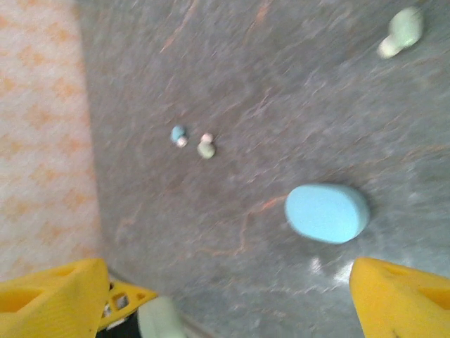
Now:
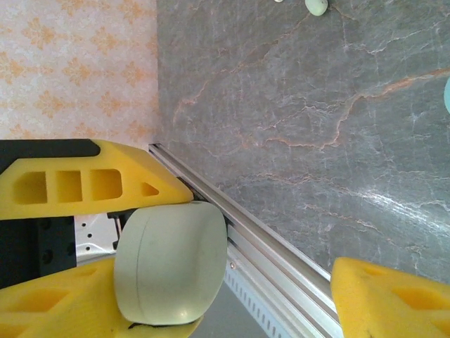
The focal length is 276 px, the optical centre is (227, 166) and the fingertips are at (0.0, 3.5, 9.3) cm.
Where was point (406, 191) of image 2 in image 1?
[296, 282]
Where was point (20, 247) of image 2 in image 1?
out of view
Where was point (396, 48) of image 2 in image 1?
[261, 179]
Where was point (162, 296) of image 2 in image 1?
out of view
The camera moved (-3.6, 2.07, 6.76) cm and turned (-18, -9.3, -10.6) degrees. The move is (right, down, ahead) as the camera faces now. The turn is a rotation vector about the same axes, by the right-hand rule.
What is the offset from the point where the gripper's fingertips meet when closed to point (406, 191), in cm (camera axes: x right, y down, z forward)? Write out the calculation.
Same point in image 1: (296, 282)
Lens distortion: small
With the camera's turn undone = (296, 282) rotated by (18, 9.3, 10.6) degrees = (324, 207)
Parallax in x = 324 - 406 = -82 px
Pixels from centre = 324 - 227 = 97 px
Depth = (focal length * move right - pixels from centre * move ahead) / parallax = (276 * (-3.6) - 97 * 6.76) / (-82) = (-993.6 - 655.72) / (-82) = -1649.32 / (-82) = 20.1 cm
Right of the camera ≈ 13.2 cm
Down from the camera ≈ 1.9 cm
From the fingertips = (right, down, depth) - fingertips = (13.2, 1.9, 20.1) - (0.0, 3.5, 9.3) = (13.2, -1.6, 10.8) cm
Is that point where the fingertips would close? no
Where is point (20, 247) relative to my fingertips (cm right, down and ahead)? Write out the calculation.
Same point in image 1: out of view, so can't triangulate
Depth by eye ≈ 11.1 cm
Right of the camera = (x - centre x) * depth / focal length = (20 - 227) * 11.1 / 276 = -8.3 cm
Down from the camera = (y - centre y) * depth / focal length = (247 - 166) * 11.1 / 276 = 3.3 cm
From the fingertips = (right, down, depth) - fingertips = (-8.3, 3.3, 11.1) - (0.0, 3.5, 9.3) = (-8.3, -0.2, 1.8) cm
Is that point where the fingertips would close? no
